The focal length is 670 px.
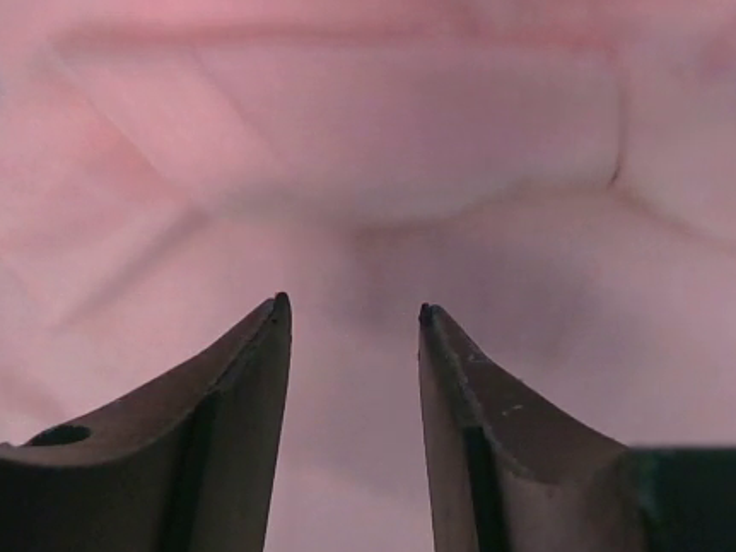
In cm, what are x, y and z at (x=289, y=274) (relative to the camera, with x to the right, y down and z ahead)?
(-2.2, -0.1, 18.9)

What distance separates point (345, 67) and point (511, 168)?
0.168 feet

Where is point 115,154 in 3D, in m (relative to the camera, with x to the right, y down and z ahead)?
(-0.065, -0.031, 0.171)

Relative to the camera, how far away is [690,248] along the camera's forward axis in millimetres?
188

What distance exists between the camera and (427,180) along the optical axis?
0.583 ft

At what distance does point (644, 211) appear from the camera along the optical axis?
0.599ft

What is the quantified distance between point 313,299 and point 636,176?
0.095m

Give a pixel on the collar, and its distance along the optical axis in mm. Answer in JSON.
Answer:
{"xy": [349, 130], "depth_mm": 171}

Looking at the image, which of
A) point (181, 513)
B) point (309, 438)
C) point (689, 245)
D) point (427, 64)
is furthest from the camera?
point (309, 438)

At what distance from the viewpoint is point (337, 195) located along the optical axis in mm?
179

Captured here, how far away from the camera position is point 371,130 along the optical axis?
0.171m

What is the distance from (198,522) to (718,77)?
157 mm

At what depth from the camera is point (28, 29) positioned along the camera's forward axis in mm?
158

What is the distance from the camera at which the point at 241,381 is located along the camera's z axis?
10.1 centimetres

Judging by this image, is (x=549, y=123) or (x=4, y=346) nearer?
(x=549, y=123)

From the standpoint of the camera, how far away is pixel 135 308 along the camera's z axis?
0.633 feet

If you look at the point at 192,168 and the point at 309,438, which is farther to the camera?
the point at 309,438

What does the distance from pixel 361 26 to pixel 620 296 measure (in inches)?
4.18
